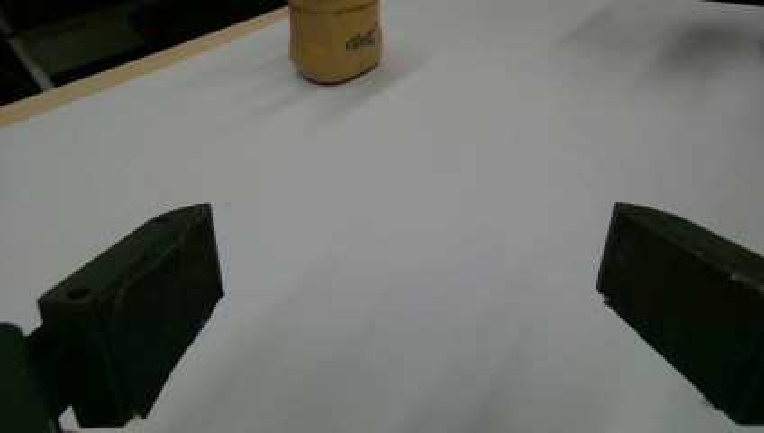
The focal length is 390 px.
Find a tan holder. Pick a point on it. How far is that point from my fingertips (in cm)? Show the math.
Where the fingertips would meet: at (417, 223), depth ≈ 11.2 cm
Tan holder: at (336, 42), depth ≈ 31.7 cm
Ahead = object depth - fingertip depth = 31.7 - 11.2 = 20.5 cm
Right of the fingertips ≈ -4.7 cm
Down from the fingertips ≈ -14.4 cm
Distance = sqrt(ahead^2 + right^2 + down^2) = sqrt(20.5^2 + (-4.7)^2 + (-14.4)^2) = 25.5 cm
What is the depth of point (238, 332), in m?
0.18
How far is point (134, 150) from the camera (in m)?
0.28
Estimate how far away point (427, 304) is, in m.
0.19
